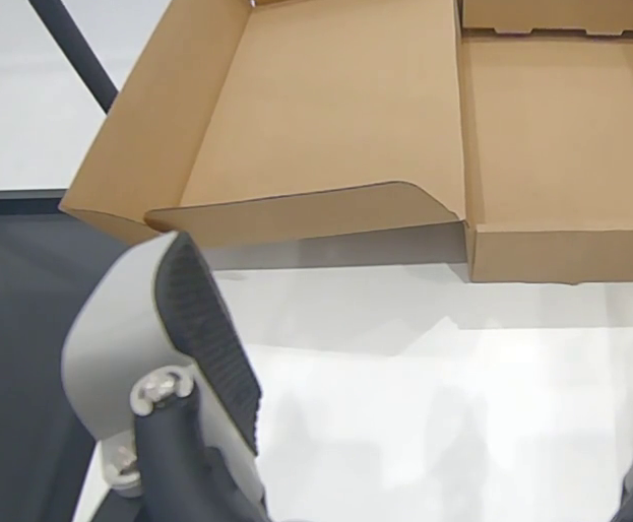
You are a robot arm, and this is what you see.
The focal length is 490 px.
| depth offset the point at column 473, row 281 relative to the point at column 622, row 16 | -9.7 cm |
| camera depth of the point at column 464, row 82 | 45.1 cm |
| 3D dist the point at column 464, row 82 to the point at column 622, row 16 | 18.3 cm |
